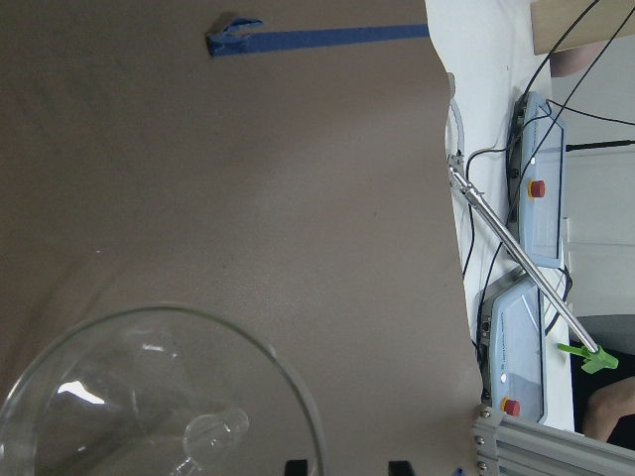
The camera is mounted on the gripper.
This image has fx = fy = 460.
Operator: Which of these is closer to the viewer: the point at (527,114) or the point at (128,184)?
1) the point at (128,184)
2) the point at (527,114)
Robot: 1)
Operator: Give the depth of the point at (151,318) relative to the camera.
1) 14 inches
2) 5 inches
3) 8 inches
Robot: 3)
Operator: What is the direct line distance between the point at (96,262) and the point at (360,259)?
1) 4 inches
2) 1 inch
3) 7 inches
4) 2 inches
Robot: 3)
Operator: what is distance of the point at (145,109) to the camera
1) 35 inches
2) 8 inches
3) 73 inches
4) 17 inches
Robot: 2)
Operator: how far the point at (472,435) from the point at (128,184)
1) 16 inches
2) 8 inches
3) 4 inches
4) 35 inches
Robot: 1)
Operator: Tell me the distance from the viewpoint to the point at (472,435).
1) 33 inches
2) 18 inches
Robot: 2)
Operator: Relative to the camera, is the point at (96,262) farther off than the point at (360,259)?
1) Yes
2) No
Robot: 2)
